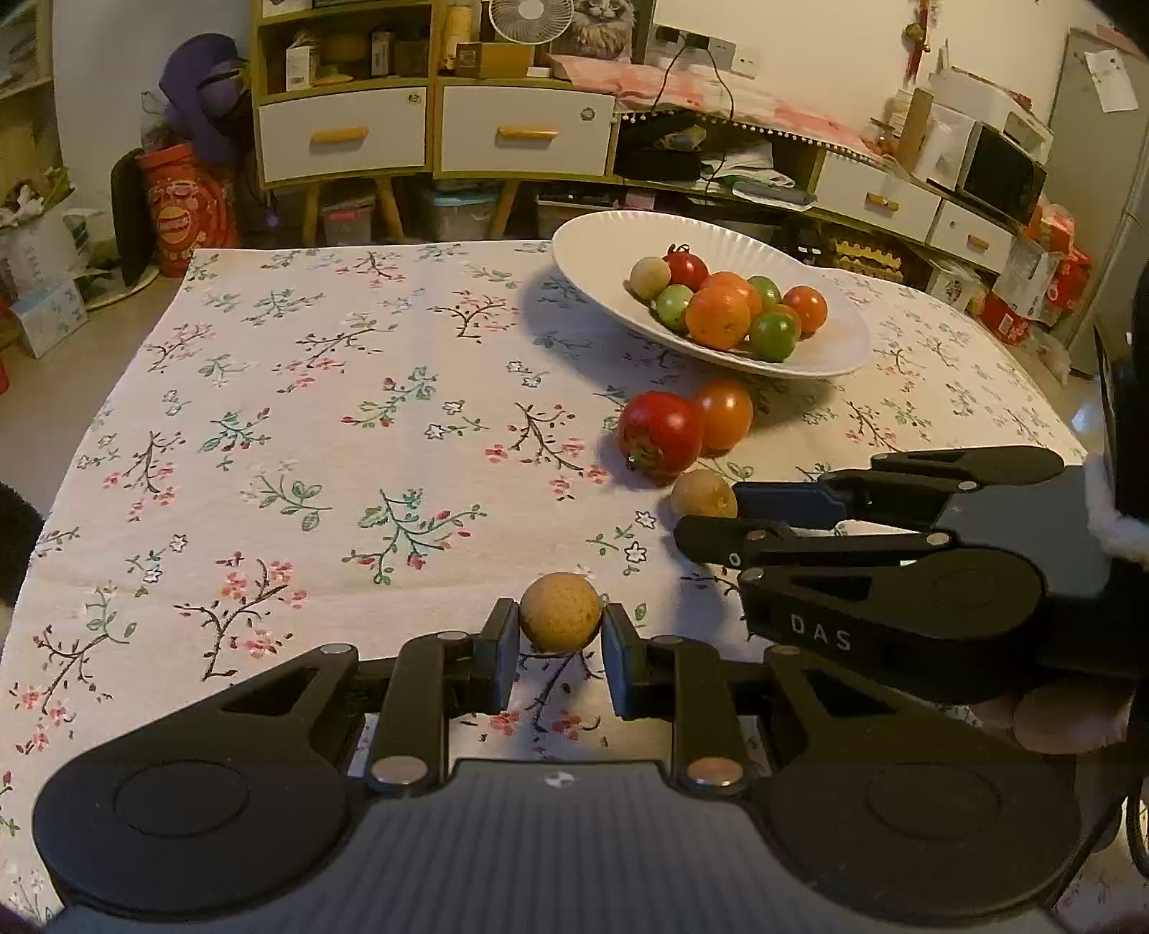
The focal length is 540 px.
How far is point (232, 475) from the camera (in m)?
0.208
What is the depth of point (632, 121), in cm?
92.6
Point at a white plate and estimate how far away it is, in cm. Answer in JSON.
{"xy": [596, 248], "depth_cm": 32.3}
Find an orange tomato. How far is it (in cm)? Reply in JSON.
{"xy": [716, 312], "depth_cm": 26.7}
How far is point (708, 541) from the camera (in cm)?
19.0
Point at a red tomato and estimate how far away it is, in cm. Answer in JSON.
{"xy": [660, 426], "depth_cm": 21.8}
